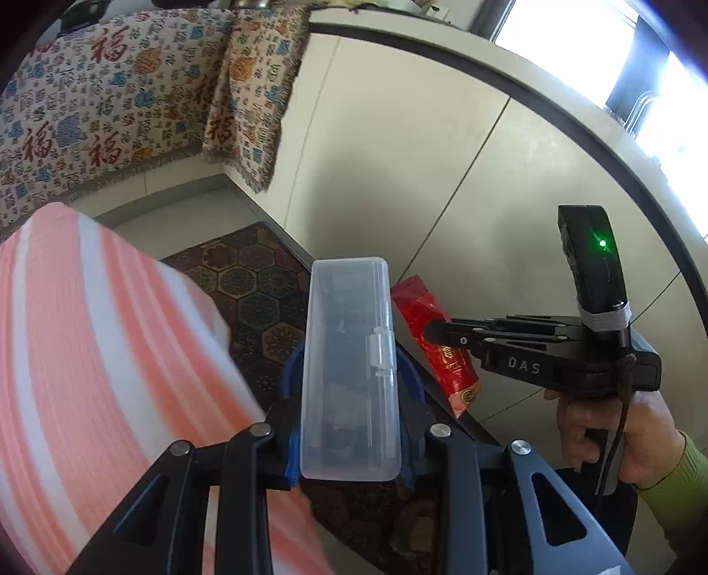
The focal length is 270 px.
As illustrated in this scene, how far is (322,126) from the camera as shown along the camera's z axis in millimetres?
546

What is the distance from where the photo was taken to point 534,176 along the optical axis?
1.039 ft

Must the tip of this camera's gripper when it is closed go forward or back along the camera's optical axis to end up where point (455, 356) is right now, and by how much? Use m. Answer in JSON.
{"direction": "forward", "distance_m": 0.040}

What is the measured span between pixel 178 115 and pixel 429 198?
82.7 centimetres

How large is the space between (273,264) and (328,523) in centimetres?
76.3

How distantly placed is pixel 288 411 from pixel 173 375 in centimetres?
11.4

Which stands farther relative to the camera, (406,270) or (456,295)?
(406,270)

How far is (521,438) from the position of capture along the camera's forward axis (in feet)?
1.698

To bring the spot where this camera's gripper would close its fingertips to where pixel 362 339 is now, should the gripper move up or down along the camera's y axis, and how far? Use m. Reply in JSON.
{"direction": "up", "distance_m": 0.020}

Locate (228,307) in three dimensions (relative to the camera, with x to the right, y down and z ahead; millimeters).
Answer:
(-340, 14, 708)

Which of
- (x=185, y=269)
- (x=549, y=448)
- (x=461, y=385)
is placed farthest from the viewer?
(x=185, y=269)

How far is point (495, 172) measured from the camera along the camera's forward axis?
1.178 ft

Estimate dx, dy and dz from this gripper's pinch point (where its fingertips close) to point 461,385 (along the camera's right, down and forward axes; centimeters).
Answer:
(7.7, 2.2, 3.7)

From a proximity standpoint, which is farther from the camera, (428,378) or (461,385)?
(428,378)

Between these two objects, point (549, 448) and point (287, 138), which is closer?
point (549, 448)

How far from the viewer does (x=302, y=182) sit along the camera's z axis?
67.7 centimetres

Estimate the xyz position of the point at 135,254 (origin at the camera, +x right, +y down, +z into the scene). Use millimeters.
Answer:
(-202, -45, 194)

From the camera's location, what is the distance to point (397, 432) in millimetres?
83

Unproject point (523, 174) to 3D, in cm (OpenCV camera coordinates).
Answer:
(27.7, -20.4, 32.7)

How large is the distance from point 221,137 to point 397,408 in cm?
98.2

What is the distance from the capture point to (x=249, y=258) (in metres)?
0.843

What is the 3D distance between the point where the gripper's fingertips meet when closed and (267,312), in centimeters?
65.1

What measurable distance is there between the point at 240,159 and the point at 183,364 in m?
0.846

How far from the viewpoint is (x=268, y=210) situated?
84.4 cm

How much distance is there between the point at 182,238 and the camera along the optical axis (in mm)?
797

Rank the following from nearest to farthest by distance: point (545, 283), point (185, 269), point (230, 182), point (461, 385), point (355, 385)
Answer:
point (355, 385)
point (461, 385)
point (545, 283)
point (185, 269)
point (230, 182)

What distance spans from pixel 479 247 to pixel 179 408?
0.487 metres
